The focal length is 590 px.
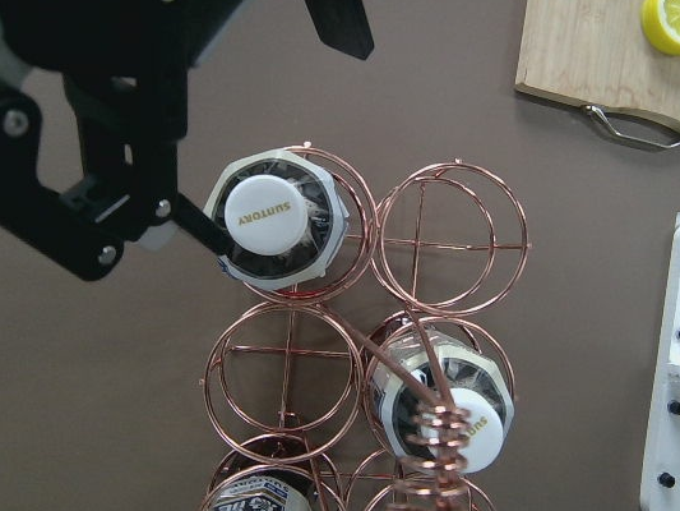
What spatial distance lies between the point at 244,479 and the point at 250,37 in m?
0.305

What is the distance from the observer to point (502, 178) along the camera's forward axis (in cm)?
47.2

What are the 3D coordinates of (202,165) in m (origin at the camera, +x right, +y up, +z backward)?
(-0.099, 0.065, -0.433)

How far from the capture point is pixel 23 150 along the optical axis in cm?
12.0

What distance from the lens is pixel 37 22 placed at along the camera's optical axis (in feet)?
0.364

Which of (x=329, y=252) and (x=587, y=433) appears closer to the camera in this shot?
(x=329, y=252)

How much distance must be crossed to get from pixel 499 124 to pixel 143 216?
1.222 feet

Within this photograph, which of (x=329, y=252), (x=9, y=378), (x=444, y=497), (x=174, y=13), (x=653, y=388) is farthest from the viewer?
(x=653, y=388)

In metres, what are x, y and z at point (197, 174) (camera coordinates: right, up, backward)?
(-0.103, 0.058, -0.432)

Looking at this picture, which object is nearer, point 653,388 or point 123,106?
point 123,106

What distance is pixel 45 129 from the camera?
1.365 feet

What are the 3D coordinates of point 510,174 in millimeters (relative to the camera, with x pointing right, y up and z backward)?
(138, 65, -473)

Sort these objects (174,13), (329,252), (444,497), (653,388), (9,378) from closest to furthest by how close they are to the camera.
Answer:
1. (174,13)
2. (444,497)
3. (329,252)
4. (9,378)
5. (653,388)

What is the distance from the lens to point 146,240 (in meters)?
0.166

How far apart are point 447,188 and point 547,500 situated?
26.3 cm

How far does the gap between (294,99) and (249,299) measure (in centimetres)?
15.3

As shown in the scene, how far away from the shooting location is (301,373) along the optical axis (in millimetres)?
442

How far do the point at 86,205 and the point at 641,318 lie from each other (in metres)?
0.470

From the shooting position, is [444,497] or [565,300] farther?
[565,300]

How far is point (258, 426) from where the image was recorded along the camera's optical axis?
0.411 meters

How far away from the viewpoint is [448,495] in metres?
0.240

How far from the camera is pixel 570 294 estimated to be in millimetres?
480

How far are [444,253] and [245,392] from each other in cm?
18.3
